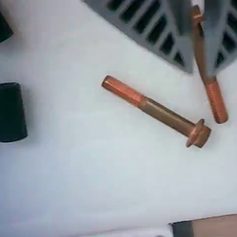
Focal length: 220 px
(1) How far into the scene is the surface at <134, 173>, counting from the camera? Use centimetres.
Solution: The depth is 23.4 centimetres.
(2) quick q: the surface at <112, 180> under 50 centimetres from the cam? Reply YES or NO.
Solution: YES
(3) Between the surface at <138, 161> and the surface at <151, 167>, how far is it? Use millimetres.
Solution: Around 15 millimetres, point to point.
